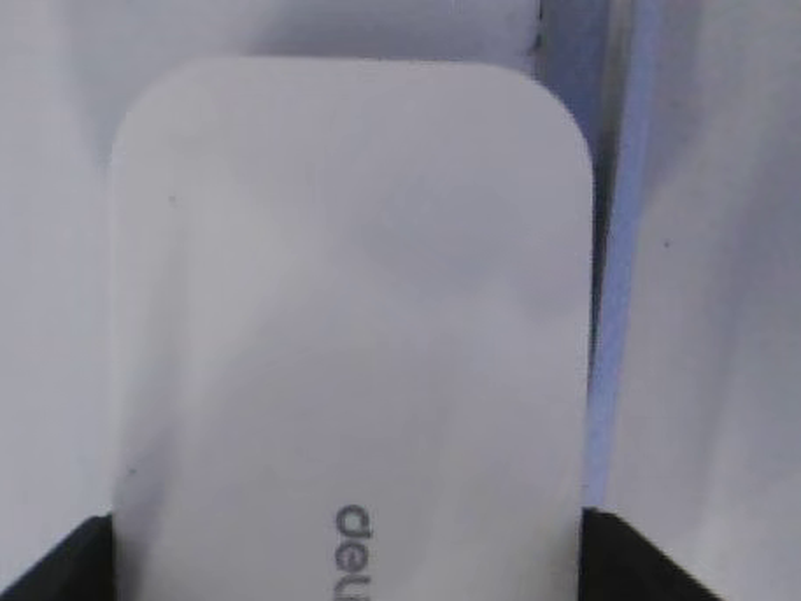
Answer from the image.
Straight-line range from the fingertips to the eraser @ (351, 438): 24 mm.
